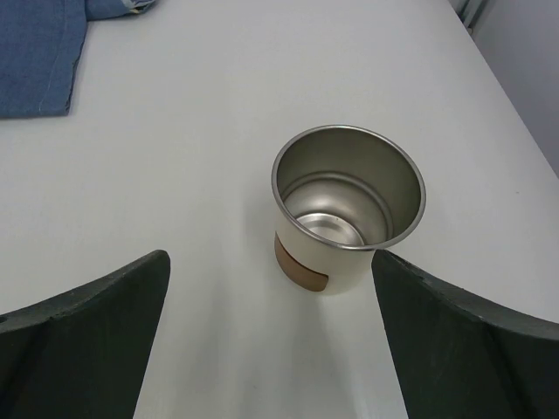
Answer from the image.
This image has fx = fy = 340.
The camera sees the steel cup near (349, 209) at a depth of 23.7 cm.
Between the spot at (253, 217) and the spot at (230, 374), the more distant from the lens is the spot at (253, 217).
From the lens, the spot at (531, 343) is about 6.0 cm away.
